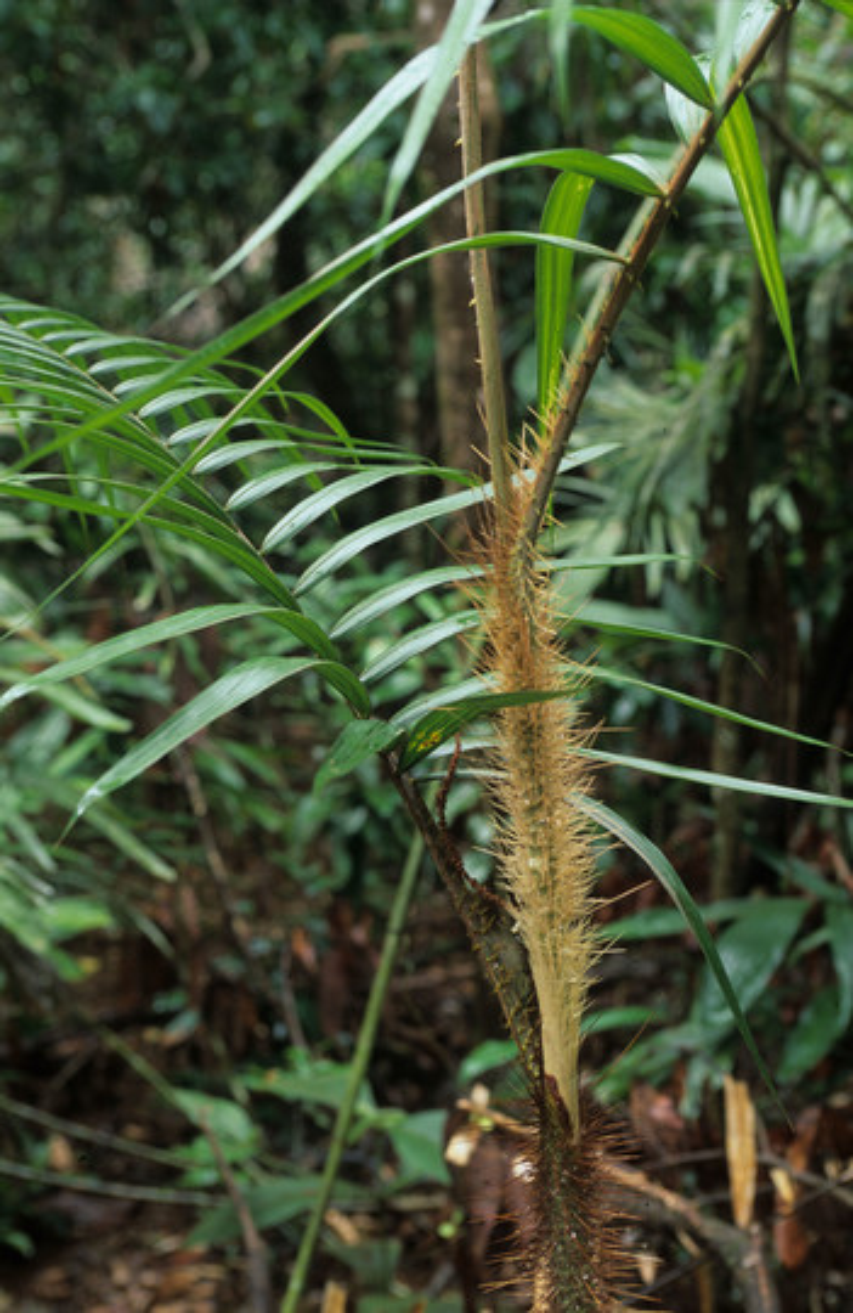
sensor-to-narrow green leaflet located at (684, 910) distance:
1.096 meters
